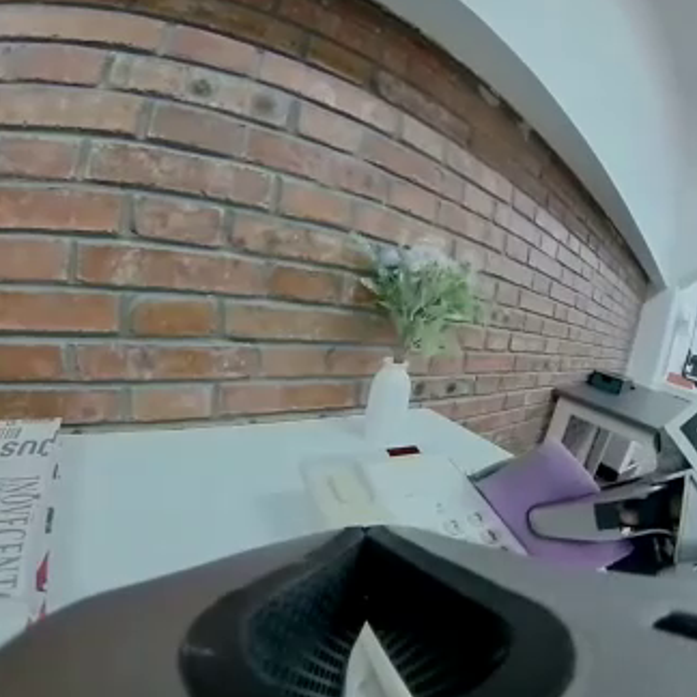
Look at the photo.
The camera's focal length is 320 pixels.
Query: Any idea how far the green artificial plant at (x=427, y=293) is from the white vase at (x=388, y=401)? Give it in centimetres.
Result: approximately 16.8 cm
